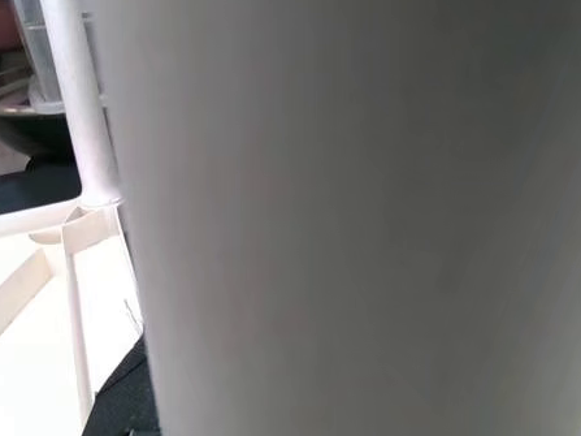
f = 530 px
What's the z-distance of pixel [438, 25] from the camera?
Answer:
4.1 cm
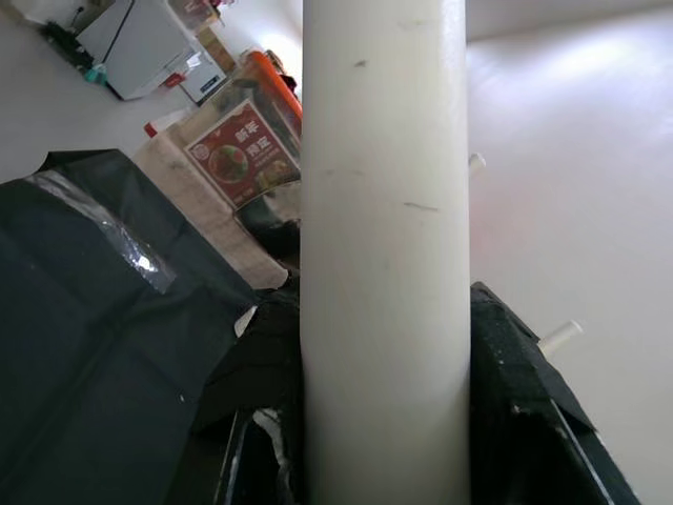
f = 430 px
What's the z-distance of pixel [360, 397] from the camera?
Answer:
6.1 cm
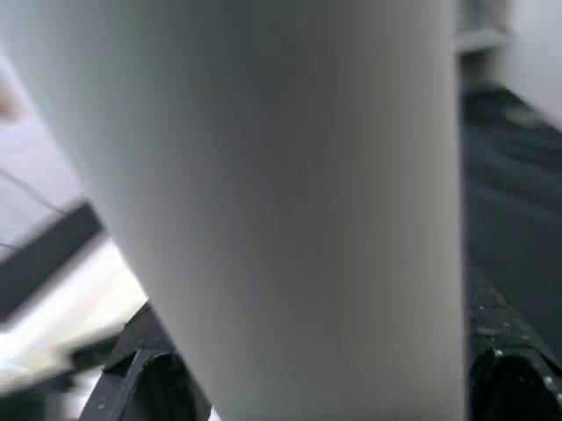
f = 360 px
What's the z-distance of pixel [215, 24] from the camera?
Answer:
3.7 cm
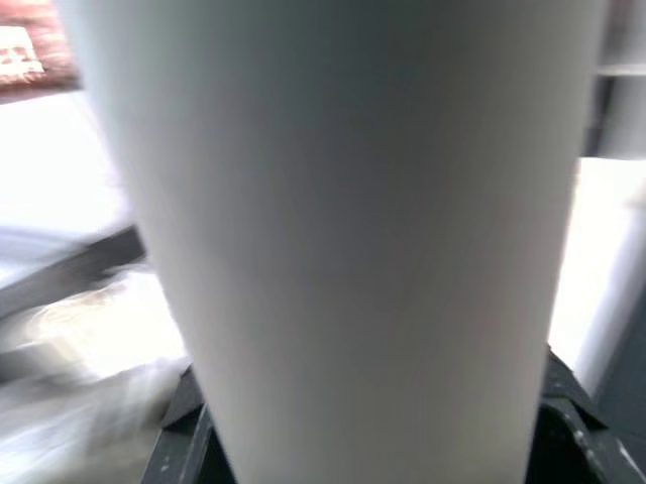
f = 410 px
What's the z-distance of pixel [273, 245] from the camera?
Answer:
4.4 cm
